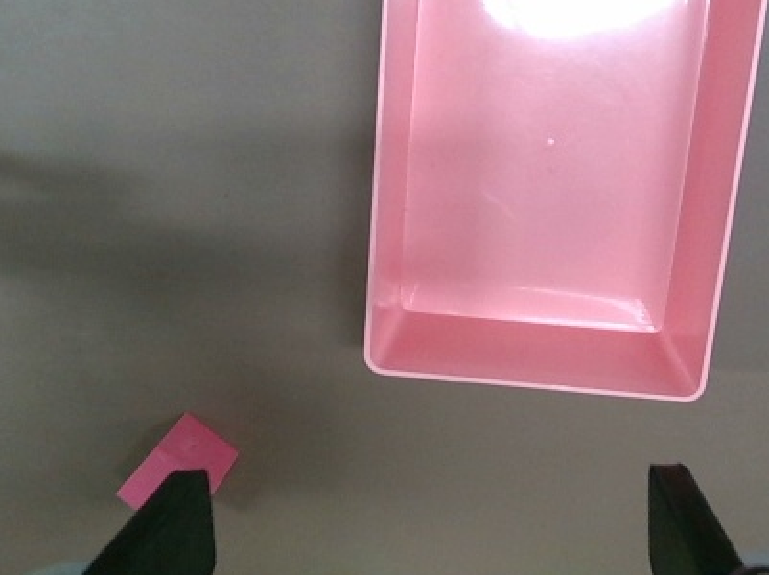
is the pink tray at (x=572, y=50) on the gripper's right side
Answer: Yes
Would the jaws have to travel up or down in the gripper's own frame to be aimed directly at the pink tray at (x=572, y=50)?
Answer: Up
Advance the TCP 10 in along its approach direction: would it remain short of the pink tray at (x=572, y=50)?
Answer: Yes
